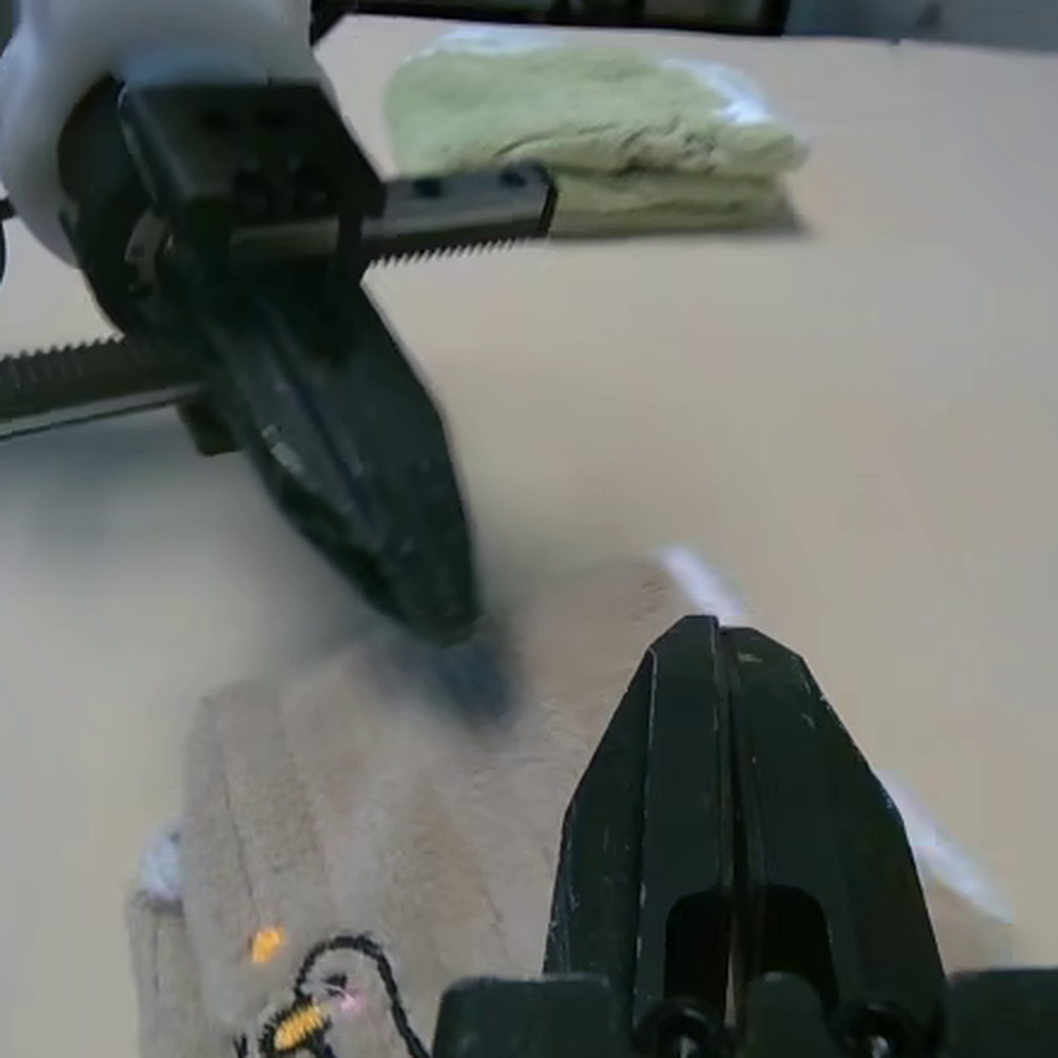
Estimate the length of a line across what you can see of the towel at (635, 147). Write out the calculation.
Actual size ≈ 18.0 cm
Edges: (386, 104), (784, 173)
Size in the image = √((784 − 386)² + (173 − 104)²) = 404 px
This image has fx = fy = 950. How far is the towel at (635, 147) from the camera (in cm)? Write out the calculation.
Depth = focal length × actual size / size in the image = 950 × 18.0 / 404 = 42.3 cm
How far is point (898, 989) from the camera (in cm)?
6.8
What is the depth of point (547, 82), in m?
0.41
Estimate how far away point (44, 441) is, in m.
0.27
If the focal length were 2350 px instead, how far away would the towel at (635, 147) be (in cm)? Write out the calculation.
Depth = focal length × actual size / size in the image = 2350 × 18.0 / 404 = 104.7 cm
